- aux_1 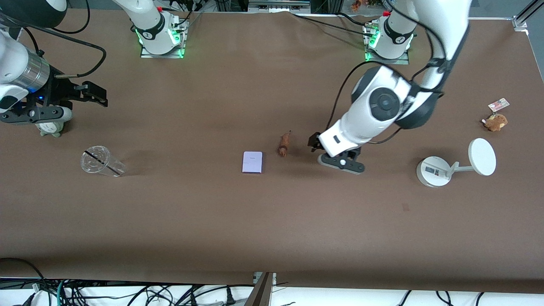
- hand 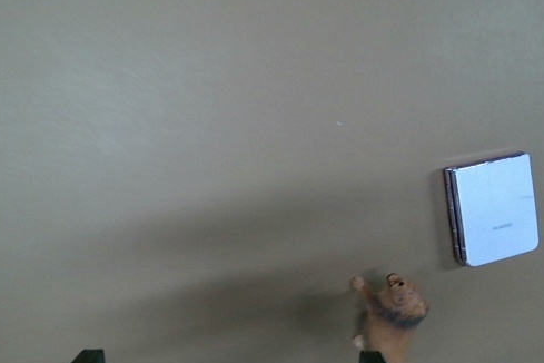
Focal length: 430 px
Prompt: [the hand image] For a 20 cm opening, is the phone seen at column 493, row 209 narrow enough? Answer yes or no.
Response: yes

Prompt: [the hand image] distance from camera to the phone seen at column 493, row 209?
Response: ~35.7 cm

